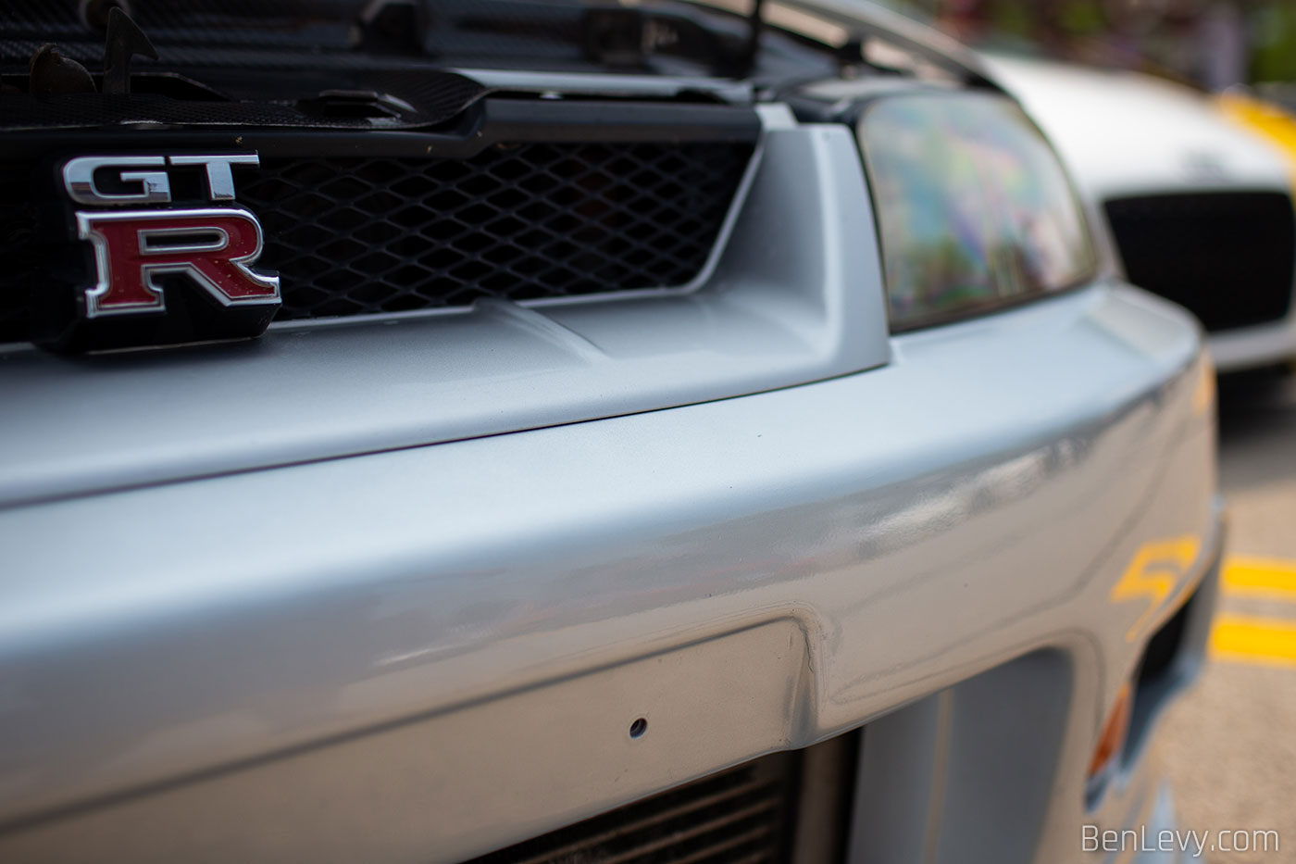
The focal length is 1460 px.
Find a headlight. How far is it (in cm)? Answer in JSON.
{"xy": [968, 206], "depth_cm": 85.6}
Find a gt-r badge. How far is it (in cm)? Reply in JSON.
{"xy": [153, 255], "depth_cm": 60.7}
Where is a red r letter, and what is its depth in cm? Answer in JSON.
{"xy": [172, 252], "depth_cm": 61.0}
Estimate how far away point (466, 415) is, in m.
0.635
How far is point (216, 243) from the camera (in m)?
0.619
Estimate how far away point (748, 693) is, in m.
0.660
